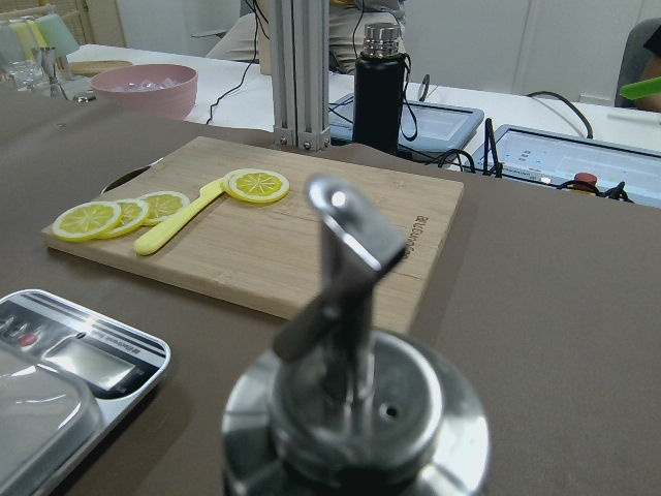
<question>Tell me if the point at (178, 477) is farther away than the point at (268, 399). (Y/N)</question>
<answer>Y.</answer>
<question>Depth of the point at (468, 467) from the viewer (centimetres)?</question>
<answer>Around 8.8 centimeters.</answer>
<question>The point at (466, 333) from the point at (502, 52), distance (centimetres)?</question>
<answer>Around 217.2 centimeters.</answer>
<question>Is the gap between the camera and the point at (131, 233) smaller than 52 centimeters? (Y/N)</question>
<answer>Y.</answer>
